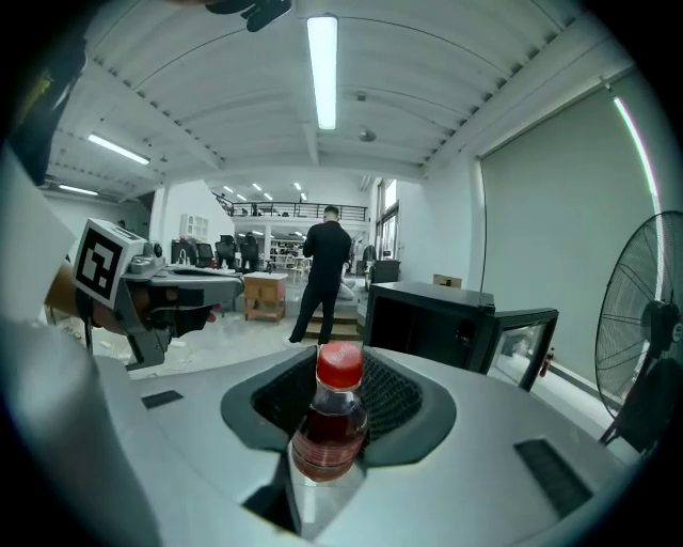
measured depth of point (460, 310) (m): 0.3
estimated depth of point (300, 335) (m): 1.8
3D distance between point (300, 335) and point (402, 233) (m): 3.2
